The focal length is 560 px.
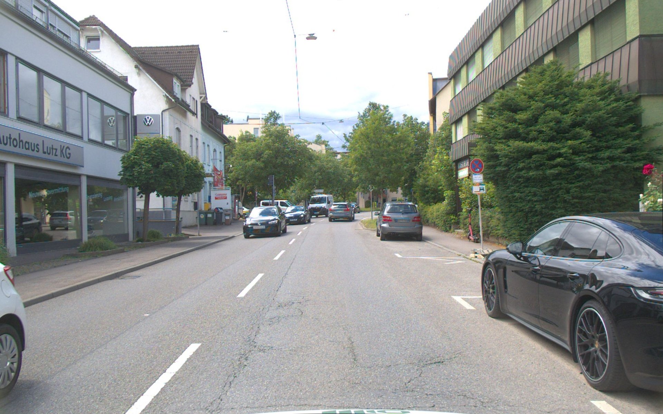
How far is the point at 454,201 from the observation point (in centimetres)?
2709

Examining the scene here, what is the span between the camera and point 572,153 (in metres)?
14.5

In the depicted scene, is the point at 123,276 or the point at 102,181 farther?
the point at 102,181

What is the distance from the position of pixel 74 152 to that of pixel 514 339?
19734mm

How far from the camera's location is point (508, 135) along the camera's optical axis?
52.6 feet

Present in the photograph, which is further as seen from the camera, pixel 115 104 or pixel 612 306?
pixel 115 104

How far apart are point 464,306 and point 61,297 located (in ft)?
22.7

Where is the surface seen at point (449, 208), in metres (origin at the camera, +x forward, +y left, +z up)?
(27.37, -5.54, -0.25)

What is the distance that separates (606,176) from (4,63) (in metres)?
18.0

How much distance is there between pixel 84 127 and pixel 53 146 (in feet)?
10.5

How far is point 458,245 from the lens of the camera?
1914 centimetres

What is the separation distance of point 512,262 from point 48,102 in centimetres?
1977

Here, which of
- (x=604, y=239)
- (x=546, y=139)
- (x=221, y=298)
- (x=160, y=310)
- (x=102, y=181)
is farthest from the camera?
(x=102, y=181)

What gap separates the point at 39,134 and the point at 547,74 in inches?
641

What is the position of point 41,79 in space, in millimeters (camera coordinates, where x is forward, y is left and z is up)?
(19497, 10340, 4140)

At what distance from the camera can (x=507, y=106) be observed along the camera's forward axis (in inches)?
635

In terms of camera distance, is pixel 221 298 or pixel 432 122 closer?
pixel 221 298

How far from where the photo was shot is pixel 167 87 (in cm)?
3688

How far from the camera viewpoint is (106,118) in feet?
92.5

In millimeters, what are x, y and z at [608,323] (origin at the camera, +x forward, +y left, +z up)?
(4595, -2241, -943)

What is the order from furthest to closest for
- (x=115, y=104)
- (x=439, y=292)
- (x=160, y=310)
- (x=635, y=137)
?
(x=115, y=104) → (x=635, y=137) → (x=439, y=292) → (x=160, y=310)

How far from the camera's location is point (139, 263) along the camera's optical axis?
1484 centimetres

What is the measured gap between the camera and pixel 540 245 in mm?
6557
